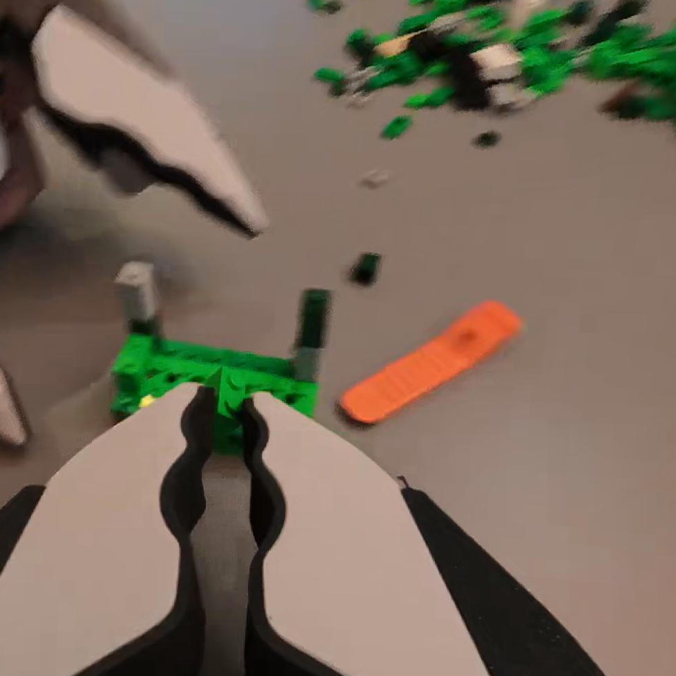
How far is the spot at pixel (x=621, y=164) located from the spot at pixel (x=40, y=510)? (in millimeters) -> Approx. 310 mm.
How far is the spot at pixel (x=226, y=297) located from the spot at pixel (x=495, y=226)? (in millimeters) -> Approx. 124 mm.
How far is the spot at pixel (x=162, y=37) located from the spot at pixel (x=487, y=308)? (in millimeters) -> Approx. 282 mm.
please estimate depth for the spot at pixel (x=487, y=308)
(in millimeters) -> Approx. 223 mm.
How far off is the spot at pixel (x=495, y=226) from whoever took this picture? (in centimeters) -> Approx. 27.5 cm.
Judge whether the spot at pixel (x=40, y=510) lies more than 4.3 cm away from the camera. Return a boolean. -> True
